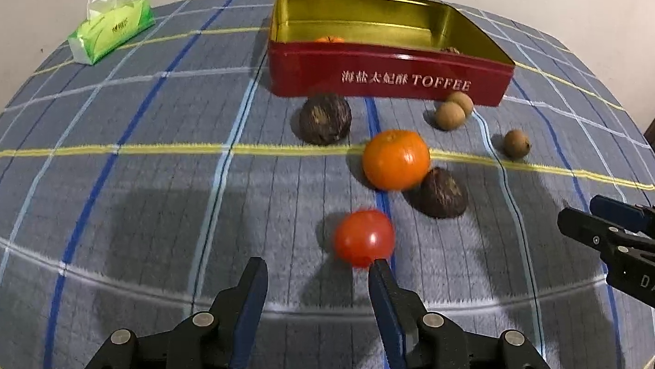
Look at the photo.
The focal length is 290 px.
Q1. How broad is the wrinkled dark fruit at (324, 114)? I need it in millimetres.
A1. It's about 36 millimetres across.

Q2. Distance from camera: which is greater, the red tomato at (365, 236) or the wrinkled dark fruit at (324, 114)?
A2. The wrinkled dark fruit, I'd say.

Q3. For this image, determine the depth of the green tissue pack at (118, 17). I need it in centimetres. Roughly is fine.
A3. Its depth is about 30 centimetres.

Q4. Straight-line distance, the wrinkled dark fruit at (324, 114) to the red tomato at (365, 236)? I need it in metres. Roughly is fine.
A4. It's about 0.09 metres.

